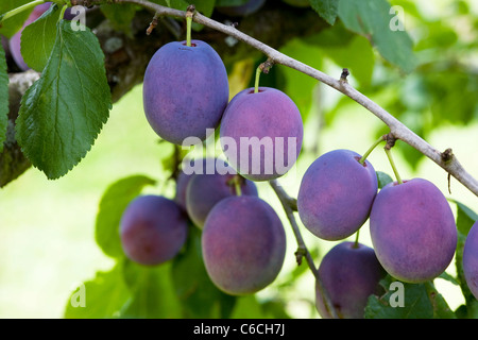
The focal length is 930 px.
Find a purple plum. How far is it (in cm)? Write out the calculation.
Location: (412, 230)
Edges: (404, 181), (423, 281)
Span in the image = sqrt((423 - 404)**2 + (281 - 181)**2) = 102 px
Physical span ~ 4.6 cm
Distance = focal length * physical span / span in the image = 930 * 4.6 / 102 = 41.9 cm
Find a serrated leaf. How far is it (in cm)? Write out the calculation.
Location: (65, 103)
Edges: (48, 177), (86, 29)
Span in the image = sqrt((86 - 48)**2 + (177 - 29)**2) = 153 px
Physical span ~ 7.4 cm
Distance = focal length * physical span / span in the image = 930 * 7.4 / 153 = 45.0 cm
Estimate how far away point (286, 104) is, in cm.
43.6
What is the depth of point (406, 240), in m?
0.424
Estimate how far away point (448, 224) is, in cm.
42.8
